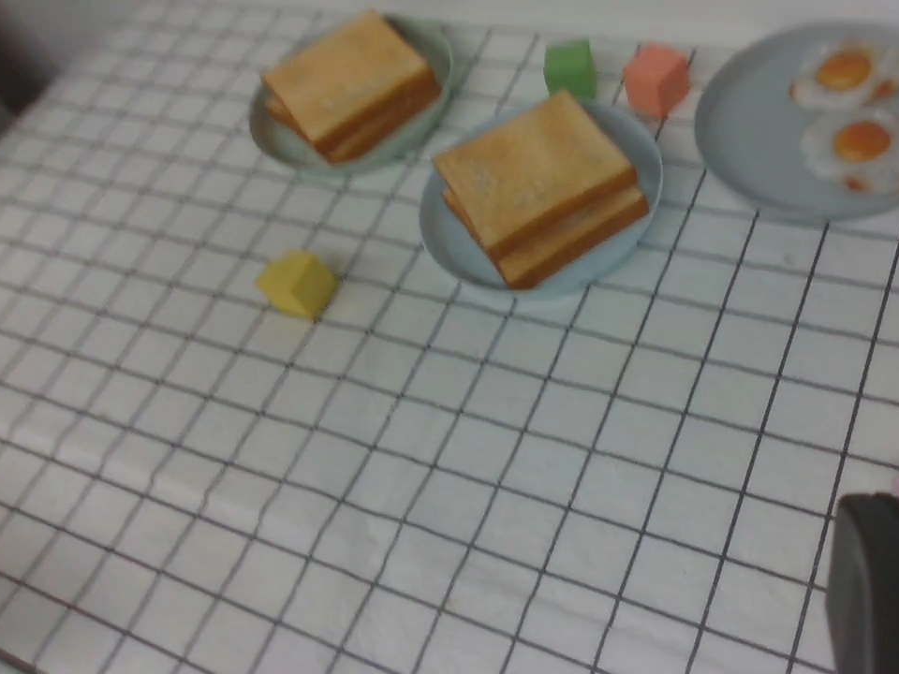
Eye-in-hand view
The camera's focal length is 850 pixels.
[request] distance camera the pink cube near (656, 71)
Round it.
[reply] Roughly 65 centimetres.
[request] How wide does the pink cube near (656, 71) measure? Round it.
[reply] Roughly 5 centimetres.
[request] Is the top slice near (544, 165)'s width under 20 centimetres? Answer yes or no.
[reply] Yes.
